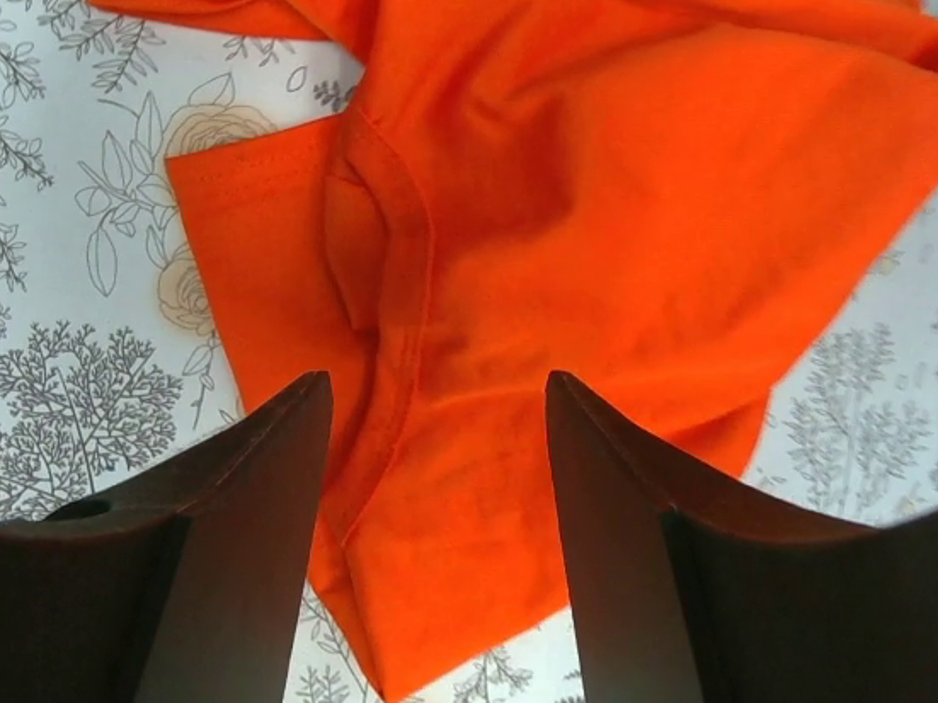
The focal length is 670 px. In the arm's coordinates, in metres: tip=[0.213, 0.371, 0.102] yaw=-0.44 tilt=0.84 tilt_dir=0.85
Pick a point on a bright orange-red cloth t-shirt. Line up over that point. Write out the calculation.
Bright orange-red cloth t-shirt: pixel (649, 116)
Where the gripper would land: (379, 348)
Gap right in the picture: about 0.076 m
Gap up in the picture: about 0.070 m
Picture right, in the arm's axes = (cos(yaw), sin(yaw)) = (cos(-0.44), sin(-0.44)) = (0.905, -0.426)
Picture up, in the arm's axes = (-sin(yaw), cos(yaw)) = (0.426, 0.905)
Move = gap right * picture right + gap up * picture up = 0.076 * (0.905, -0.426) + 0.070 * (0.426, 0.905) = (0.099, 0.031) m
Goal = tip + move = (0.213, 0.371) + (0.099, 0.031) = (0.312, 0.402) m
Distance to move = sqrt(0.099^2 + 0.031^2) = 0.104 m
Lined up before moving (within 0.02 m)? 0.104 >= 0.02, so no
